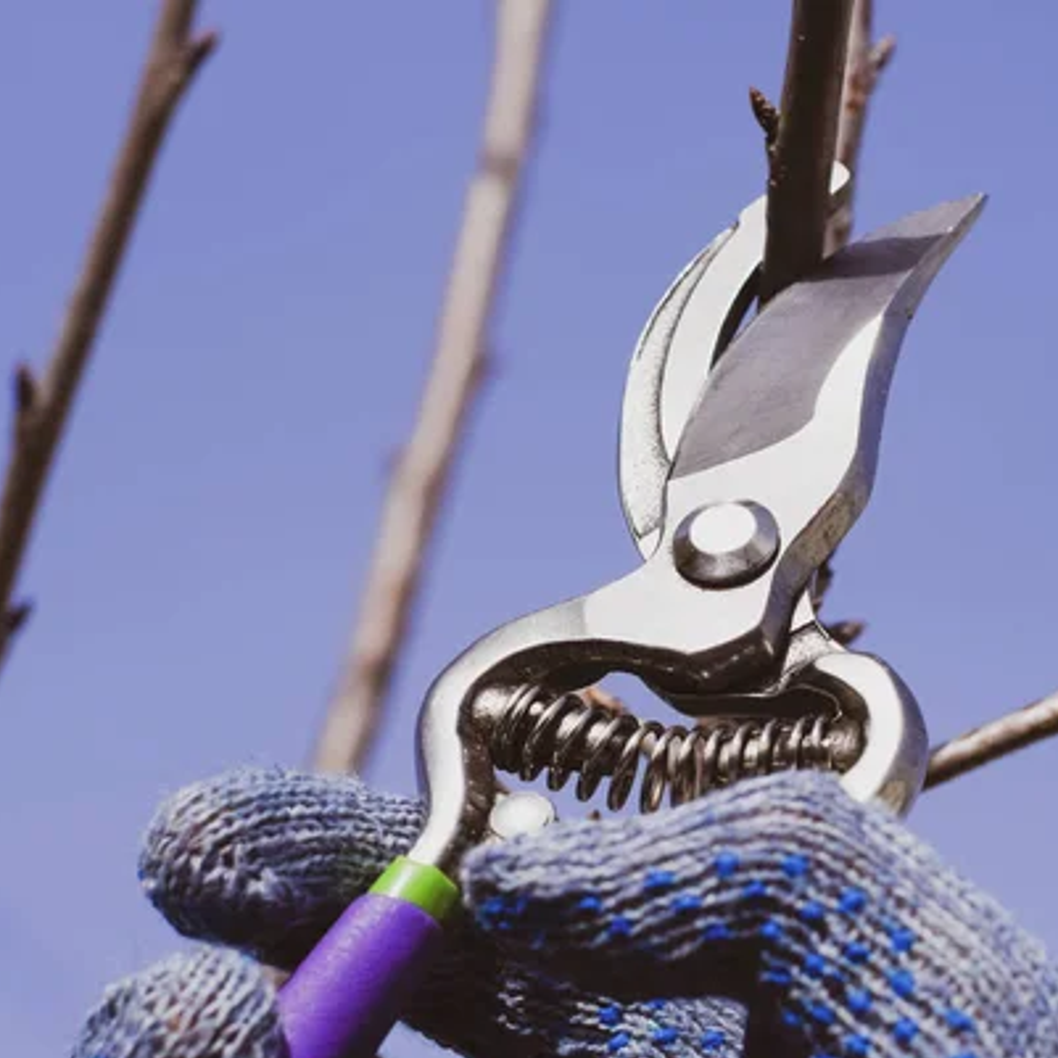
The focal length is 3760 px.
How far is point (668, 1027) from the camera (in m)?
0.479
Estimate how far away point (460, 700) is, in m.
0.485
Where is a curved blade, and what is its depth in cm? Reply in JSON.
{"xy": [687, 360], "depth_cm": 55.2}
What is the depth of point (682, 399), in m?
0.546
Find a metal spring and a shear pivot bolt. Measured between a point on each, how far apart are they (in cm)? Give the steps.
Metal spring: at (655, 747), depth ~ 47.6 cm
Shear pivot bolt: at (726, 544), depth ~ 50.2 cm
Gap across the image ~ 2.8 cm
Depth gap = 50.2 - 47.6 = 2.6 cm
Distance = sqrt(gap across the image**2 + depth gap**2) = sqrt(2.8**2 + 2.6**2) = 3.8 cm
